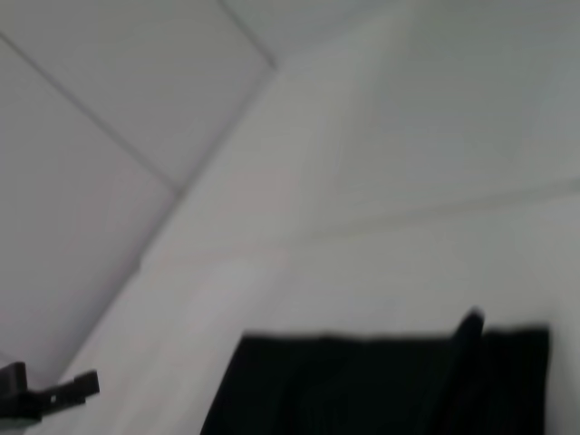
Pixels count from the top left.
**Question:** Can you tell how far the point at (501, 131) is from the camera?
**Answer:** 50.6 centimetres

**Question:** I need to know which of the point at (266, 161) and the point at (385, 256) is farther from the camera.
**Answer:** the point at (266, 161)

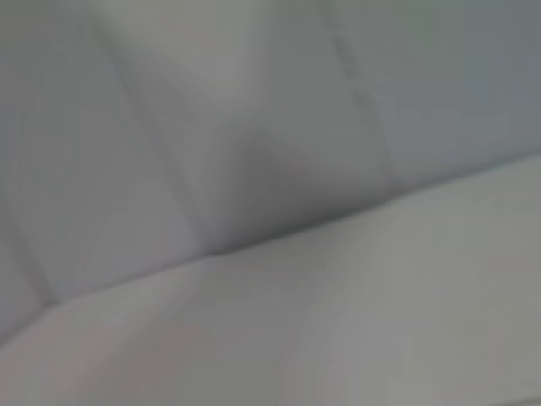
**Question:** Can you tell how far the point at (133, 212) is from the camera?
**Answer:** 103.0 centimetres

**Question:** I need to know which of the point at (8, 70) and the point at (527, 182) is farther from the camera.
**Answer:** the point at (8, 70)

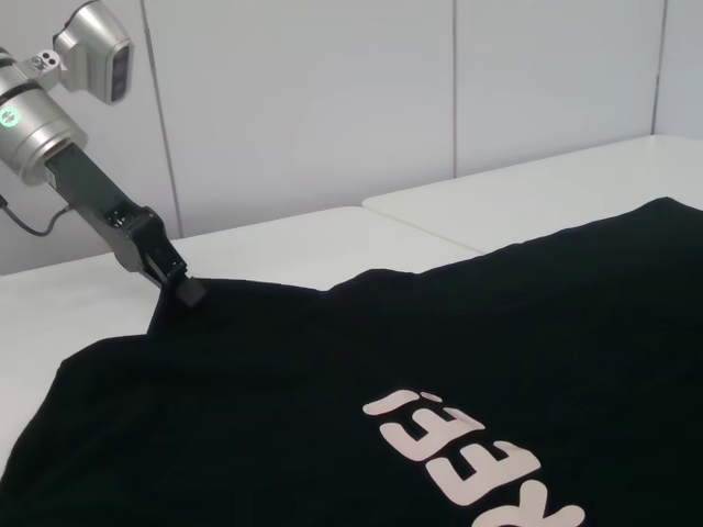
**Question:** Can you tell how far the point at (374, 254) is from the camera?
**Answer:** 67.8 centimetres

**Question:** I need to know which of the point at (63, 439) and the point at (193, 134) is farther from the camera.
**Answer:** the point at (193, 134)

